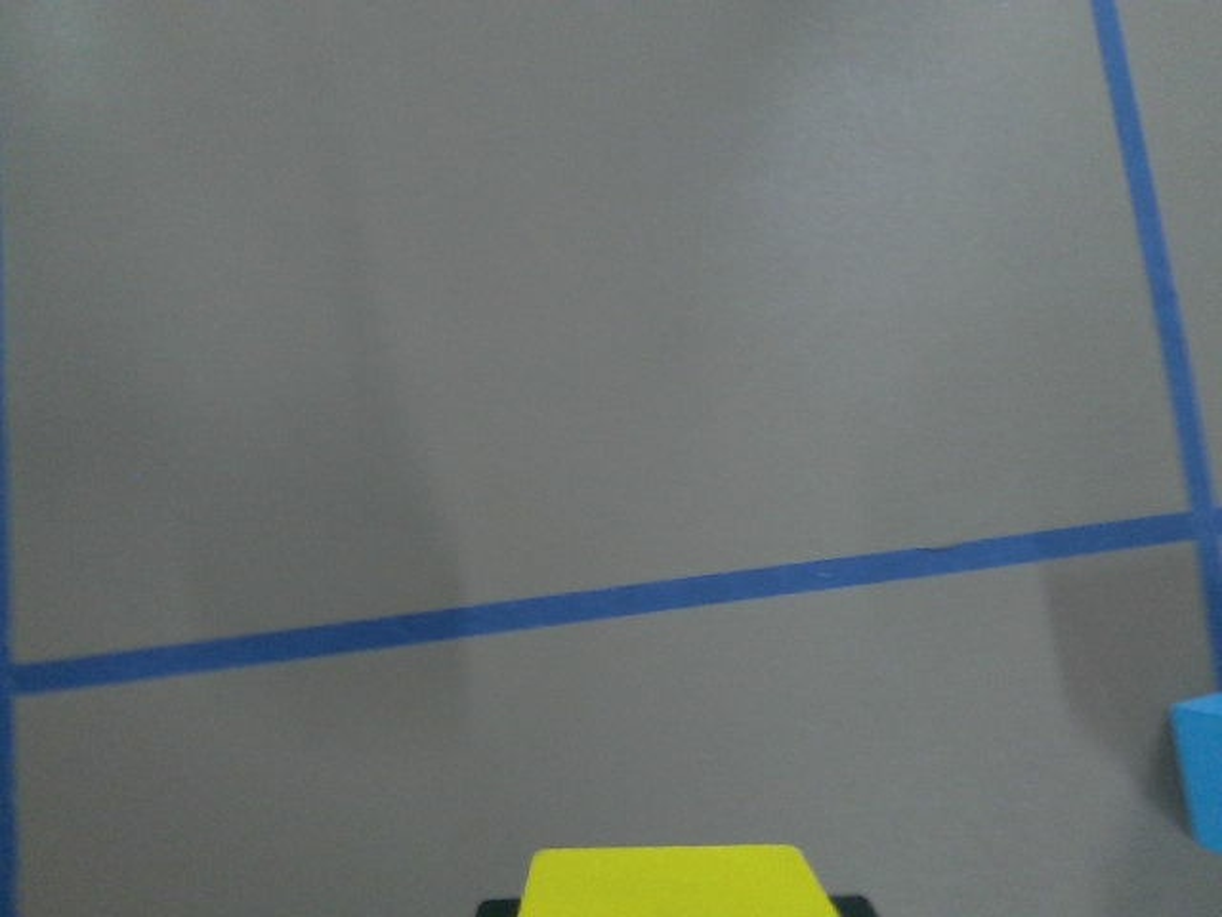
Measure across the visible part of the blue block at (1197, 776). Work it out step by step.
Physical size ≈ 4.7 cm
Opposite edges: (1197, 700), (1197, 837)
Apparent size = 837 - 700 = 137 px
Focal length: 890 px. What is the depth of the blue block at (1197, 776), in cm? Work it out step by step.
Distance = focal length × physical size / apparent size = 890 × 4.7 / 137 = 30.5 cm
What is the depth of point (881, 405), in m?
0.305
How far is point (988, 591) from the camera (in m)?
0.302
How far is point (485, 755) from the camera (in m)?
0.282
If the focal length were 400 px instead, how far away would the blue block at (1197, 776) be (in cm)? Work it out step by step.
Distance = focal length × physical size / apparent size = 400 × 4.7 / 137 = 13.7 cm
